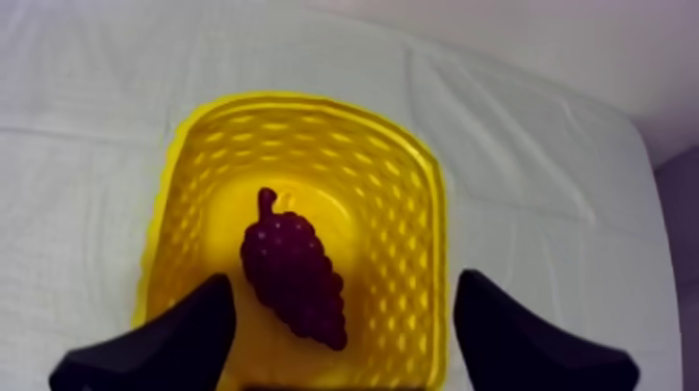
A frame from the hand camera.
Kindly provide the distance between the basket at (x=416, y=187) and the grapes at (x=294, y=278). around 11.9 centimeters
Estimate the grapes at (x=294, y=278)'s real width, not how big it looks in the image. around 6.8 centimeters
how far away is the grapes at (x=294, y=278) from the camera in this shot around 31.1 centimeters
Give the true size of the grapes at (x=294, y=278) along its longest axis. around 12.8 centimeters
